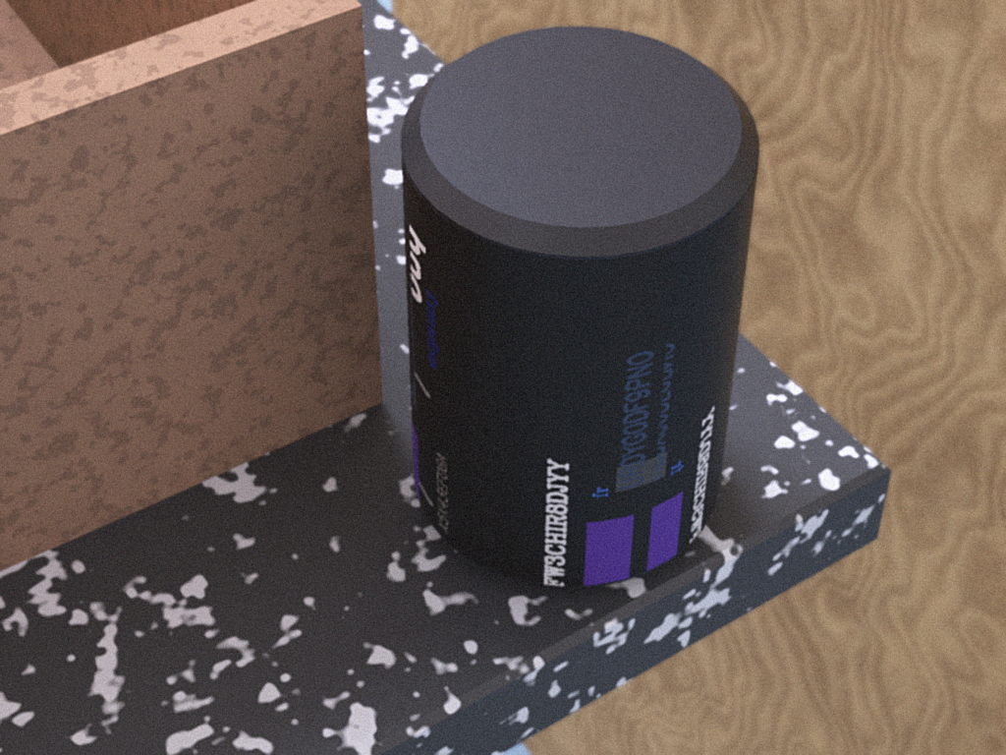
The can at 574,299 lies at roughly 40.8 centimetres from the camera.
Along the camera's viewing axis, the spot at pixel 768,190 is 97.1 centimetres out.
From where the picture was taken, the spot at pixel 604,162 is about 41.3 centimetres away.
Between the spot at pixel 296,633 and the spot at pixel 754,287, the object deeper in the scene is the spot at pixel 754,287.
